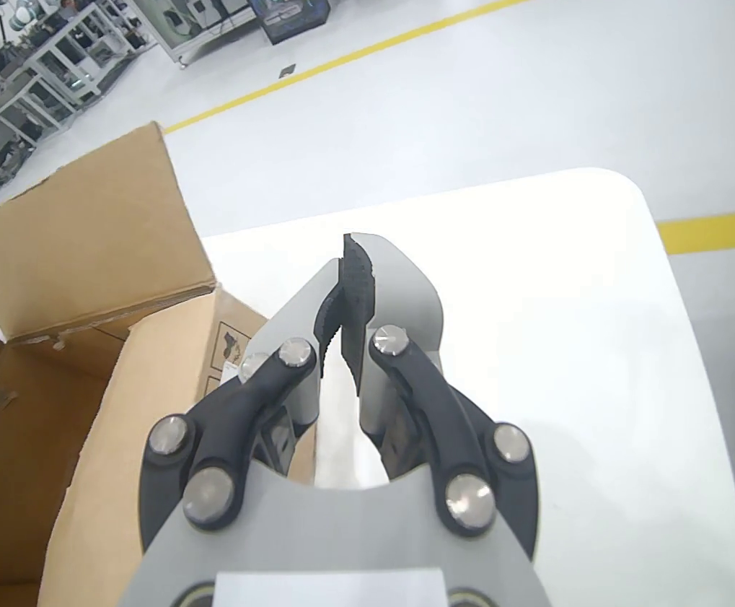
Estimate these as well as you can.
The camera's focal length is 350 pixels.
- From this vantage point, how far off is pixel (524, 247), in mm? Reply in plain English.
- The range from the camera to pixel (524, 247) is 339 mm.
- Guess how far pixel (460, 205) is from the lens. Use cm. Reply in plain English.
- The distance between the lens and pixel (460, 205) is 38.7 cm.
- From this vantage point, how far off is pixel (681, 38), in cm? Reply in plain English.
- The camera sees pixel (681, 38) at a depth of 106.1 cm.
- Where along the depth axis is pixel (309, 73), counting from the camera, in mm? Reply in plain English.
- Pixel (309, 73) lies at roughly 1903 mm from the camera.
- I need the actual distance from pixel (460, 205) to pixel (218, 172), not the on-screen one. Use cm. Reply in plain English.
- Straight-line distance, pixel (460, 205) to pixel (218, 172): 180.5 cm.
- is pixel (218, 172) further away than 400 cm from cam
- no
